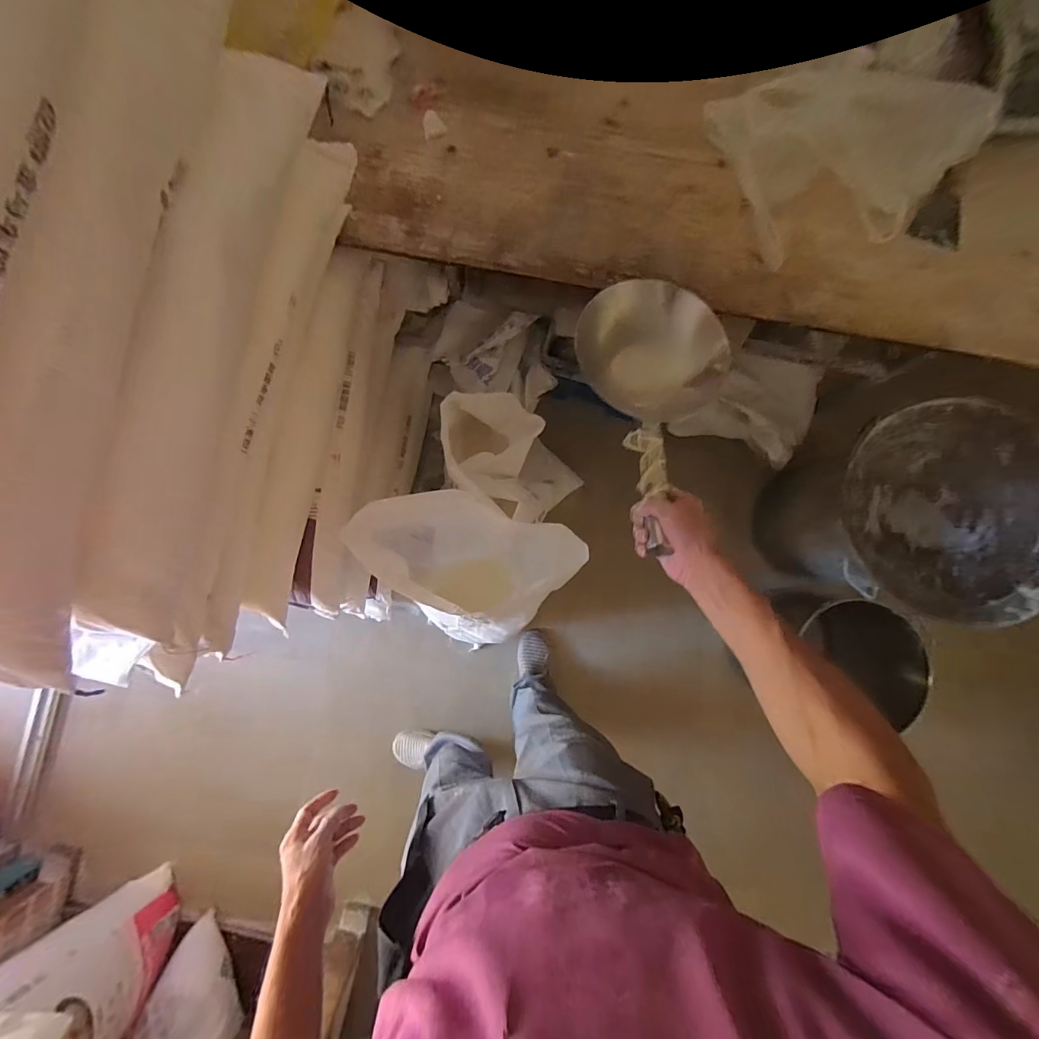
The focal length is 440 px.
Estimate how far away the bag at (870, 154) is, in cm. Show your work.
Edge pixels: (705, 116), (999, 116)
Real span ~ 50.5 cm
Apparent span = 999 - 705 = 294 px
Distance = focal length * real span / apparent span = 440 * 50.5 / 294 = 75.6 cm
